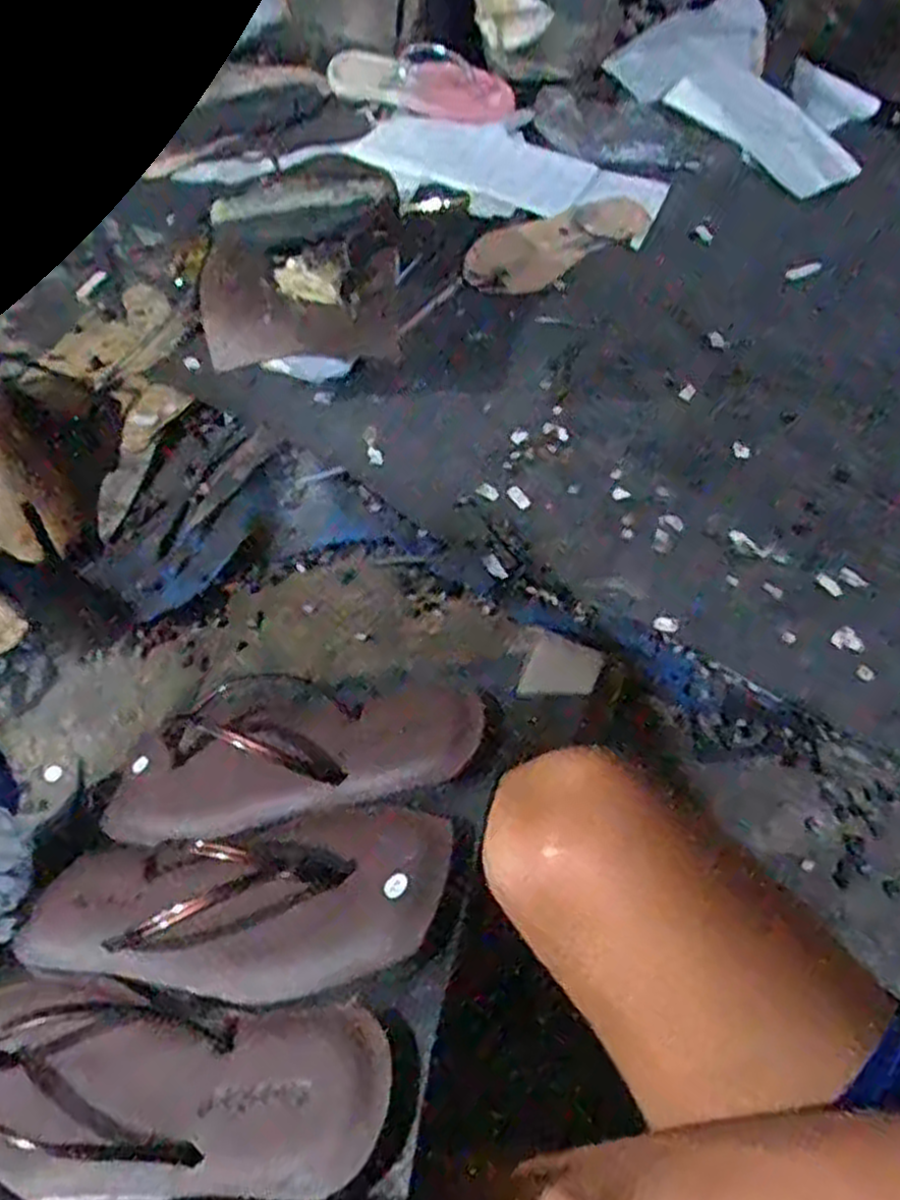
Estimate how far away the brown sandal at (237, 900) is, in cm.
40.9
